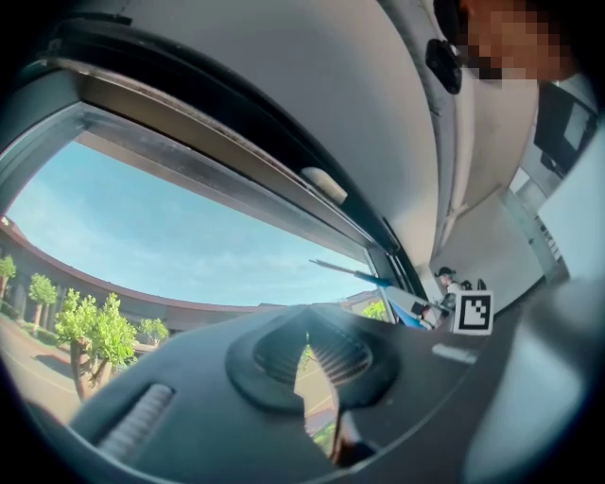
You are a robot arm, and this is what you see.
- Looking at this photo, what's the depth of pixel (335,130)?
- about 23.2cm
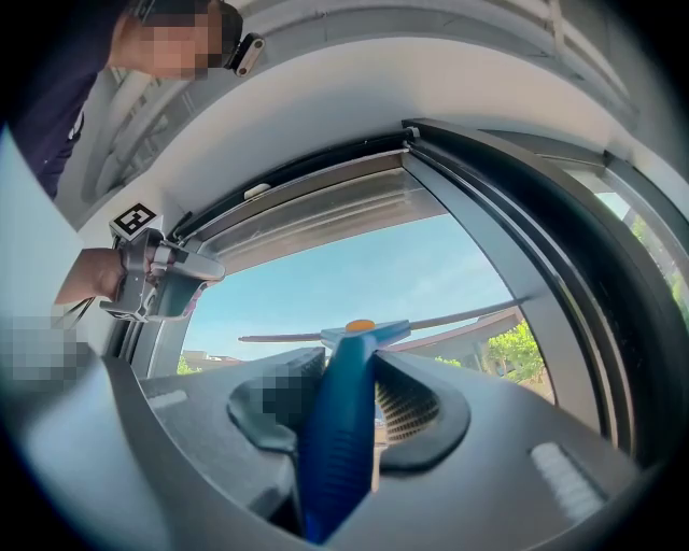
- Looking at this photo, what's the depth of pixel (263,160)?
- about 41.7cm
